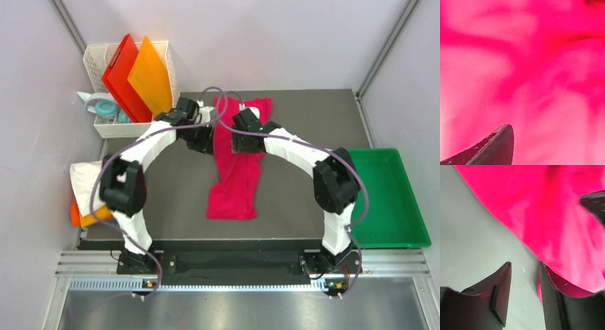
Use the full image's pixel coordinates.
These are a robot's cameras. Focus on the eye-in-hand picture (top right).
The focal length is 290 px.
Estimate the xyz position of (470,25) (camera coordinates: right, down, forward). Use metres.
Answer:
(-0.035, -0.040, 0.214)

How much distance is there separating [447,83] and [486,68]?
0.118 ft

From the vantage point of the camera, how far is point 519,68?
0.213m

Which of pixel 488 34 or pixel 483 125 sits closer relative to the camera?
pixel 488 34

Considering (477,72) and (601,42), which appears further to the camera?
(477,72)

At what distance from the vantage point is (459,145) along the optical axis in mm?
244

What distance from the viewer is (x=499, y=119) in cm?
22.7

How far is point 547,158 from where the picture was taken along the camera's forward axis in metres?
0.224

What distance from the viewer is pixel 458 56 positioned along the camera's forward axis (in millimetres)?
225

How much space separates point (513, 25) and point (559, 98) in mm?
61

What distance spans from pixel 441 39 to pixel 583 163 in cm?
14.0

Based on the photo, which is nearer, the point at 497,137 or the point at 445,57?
the point at 497,137

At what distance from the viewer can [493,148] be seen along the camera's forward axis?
4.44 inches

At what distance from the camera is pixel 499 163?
0.122 metres

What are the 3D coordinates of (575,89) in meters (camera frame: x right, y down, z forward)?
(0.037, 0.005, 0.204)

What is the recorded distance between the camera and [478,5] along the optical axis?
208mm

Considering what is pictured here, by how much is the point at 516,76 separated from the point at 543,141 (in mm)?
53

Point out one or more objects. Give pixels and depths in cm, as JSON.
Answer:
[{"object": "wrinkled cloth", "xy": [582, 42], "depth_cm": 19.5}]
